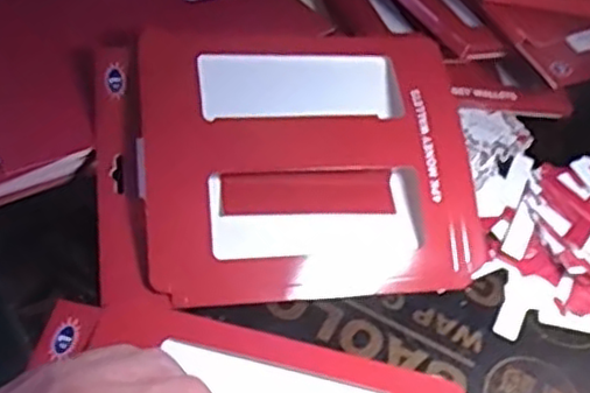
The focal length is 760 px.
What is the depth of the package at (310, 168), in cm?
52.3
